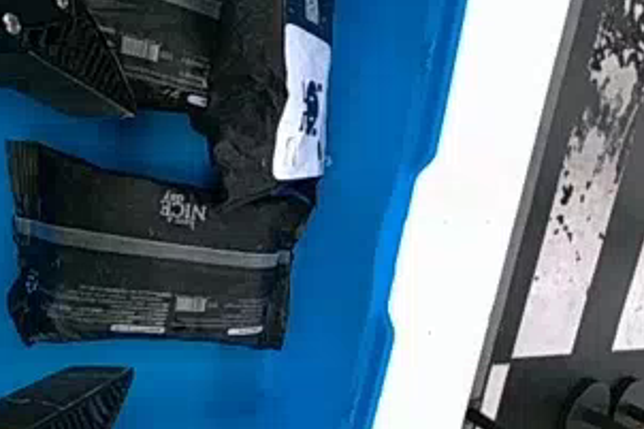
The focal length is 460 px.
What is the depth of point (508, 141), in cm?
36.2
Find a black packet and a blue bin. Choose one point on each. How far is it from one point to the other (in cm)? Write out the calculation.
Black packet: pixel (146, 265), depth ≈ 20.7 cm
Blue bin: pixel (244, 425), depth ≈ 28.3 cm
Gap across the image ≈ 10.8 cm
Depth gap = 28.3 − 20.7 = 7.6 cm
Total distance = √(gap across the image² + depth gap²) = √(10.8² + 7.6²) = 13.2 cm
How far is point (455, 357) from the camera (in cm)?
38.5
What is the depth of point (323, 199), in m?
0.266
